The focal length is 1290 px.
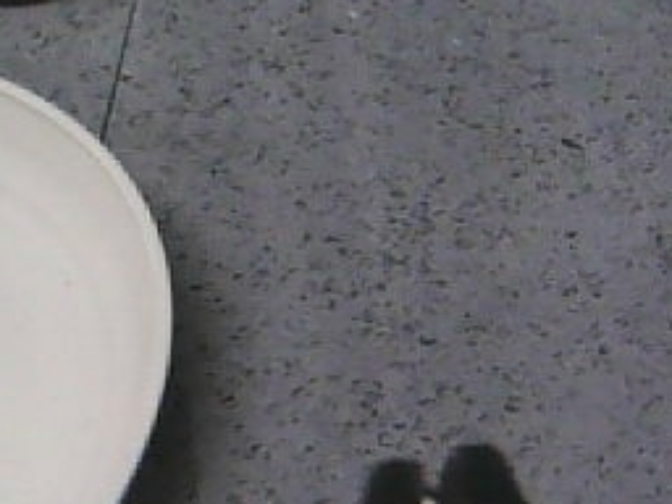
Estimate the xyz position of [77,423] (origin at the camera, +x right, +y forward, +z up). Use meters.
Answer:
(-0.053, 0.275, -0.036)

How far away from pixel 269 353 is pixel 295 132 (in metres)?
0.074

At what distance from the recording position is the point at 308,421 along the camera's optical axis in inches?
11.09

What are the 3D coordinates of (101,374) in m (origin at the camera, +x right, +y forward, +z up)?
(-0.050, 0.280, -0.026)

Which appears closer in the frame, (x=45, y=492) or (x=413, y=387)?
(x=45, y=492)

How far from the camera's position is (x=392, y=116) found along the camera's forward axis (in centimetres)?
34.9

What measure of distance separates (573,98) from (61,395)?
161mm

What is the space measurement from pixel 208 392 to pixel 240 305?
0.025 metres

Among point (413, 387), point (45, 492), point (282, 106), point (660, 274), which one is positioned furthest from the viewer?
point (282, 106)

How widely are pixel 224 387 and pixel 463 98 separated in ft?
0.375

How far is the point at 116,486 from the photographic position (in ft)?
0.781

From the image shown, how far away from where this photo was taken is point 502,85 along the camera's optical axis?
1.173 ft

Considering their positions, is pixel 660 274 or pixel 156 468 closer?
pixel 156 468

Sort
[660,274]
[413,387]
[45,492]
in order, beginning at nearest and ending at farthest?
[45,492] → [413,387] → [660,274]

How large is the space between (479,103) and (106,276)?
0.117 metres

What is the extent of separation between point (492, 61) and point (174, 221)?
10.5cm

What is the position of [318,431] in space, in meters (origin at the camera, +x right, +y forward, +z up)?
(-0.004, 0.279, -0.038)

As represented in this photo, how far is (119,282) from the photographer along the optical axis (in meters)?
0.288

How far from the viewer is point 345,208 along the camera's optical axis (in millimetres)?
325

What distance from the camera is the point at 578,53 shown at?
36.8 cm

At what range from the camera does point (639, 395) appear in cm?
28.4

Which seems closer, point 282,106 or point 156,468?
point 156,468

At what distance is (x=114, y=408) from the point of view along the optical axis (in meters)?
0.269
